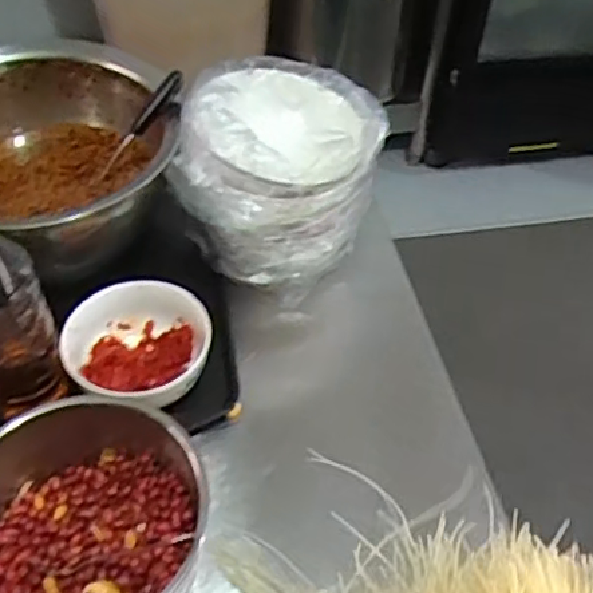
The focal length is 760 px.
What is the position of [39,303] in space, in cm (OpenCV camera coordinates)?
(-20.5, 0.5, 60.6)

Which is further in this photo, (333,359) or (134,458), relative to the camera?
(333,359)

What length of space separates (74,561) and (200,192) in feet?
1.041

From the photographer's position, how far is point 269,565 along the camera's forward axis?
1.941 feet

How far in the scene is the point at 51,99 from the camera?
0.829 m

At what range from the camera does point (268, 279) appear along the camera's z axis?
0.747 m

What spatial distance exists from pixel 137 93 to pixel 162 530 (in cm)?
44.9

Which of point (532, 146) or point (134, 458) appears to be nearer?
point (134, 458)

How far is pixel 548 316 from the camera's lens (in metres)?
1.949

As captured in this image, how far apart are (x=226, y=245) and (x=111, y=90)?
0.745ft

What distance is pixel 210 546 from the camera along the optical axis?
1.971 ft

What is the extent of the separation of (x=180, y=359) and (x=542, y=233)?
1.428 meters

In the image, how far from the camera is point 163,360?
68.3cm

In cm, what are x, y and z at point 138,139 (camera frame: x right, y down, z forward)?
(-16.7, -16.5, 79.2)

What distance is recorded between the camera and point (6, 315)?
0.586 meters

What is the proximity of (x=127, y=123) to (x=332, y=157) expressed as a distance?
0.281 meters

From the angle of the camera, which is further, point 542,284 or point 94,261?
point 542,284

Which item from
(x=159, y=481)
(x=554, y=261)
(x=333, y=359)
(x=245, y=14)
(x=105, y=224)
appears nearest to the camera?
(x=159, y=481)

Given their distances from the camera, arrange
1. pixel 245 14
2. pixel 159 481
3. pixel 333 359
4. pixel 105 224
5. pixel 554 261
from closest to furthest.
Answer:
pixel 159 481, pixel 105 224, pixel 333 359, pixel 245 14, pixel 554 261

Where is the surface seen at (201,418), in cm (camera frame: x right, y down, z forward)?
(-8.1, 10.3, 64.8)

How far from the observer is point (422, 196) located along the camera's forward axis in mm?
1892

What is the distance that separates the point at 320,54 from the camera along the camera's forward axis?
1831mm

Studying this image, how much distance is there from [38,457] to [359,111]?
428mm
